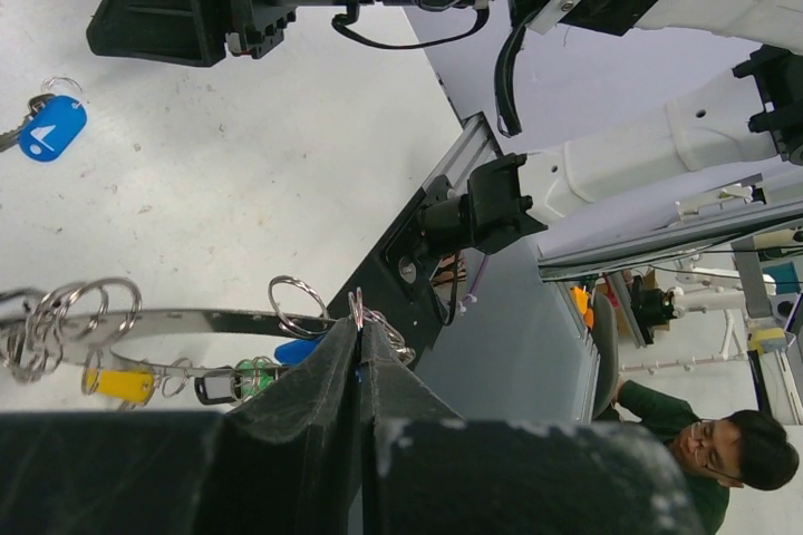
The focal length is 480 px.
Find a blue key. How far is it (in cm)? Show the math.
Location: (59, 119)
Opposite edges: (28, 157), (78, 101)
Size in pixels = sqrt((78 - 28)^2 + (157 - 101)^2) = 75 px
True size ≈ 4.8 cm
Distance = focal length * true size / size in pixels = 480 * 4.8 / 75 = 30.7 cm
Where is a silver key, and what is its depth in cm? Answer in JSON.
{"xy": [3, 142], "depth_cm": 27.4}
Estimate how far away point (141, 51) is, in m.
0.259
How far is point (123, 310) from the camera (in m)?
0.306
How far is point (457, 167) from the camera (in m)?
0.694
